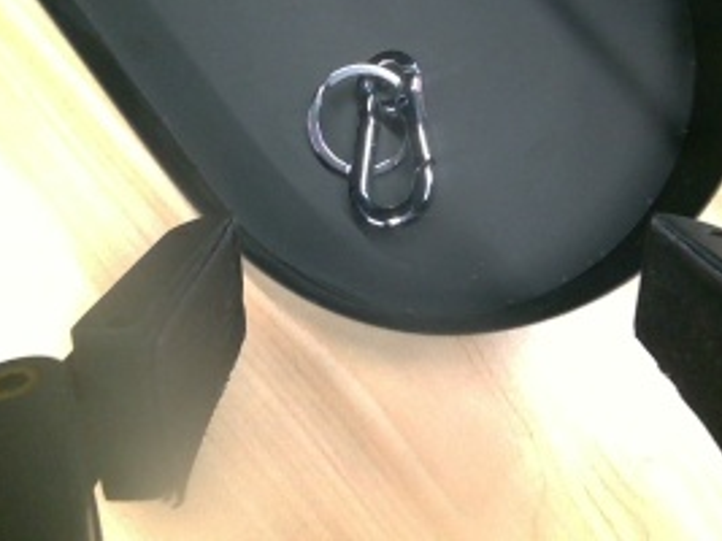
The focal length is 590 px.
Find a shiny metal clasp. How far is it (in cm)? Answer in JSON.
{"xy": [390, 98], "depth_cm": 16.8}
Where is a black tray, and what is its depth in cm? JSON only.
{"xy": [569, 4], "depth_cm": 17.1}
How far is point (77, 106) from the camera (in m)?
0.165
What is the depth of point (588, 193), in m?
0.168
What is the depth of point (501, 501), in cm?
16.1
